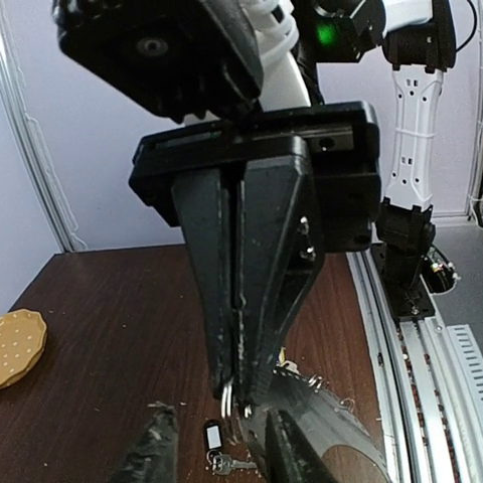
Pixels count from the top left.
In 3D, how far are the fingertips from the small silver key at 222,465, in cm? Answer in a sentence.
Measured from the fingertips, the small silver key at 222,465 is 29.4 cm away.
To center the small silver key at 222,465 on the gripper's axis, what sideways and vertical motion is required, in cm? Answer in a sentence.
To center the small silver key at 222,465 on the tool axis, the gripper moves 0.2 cm to the right and 26.4 cm down.
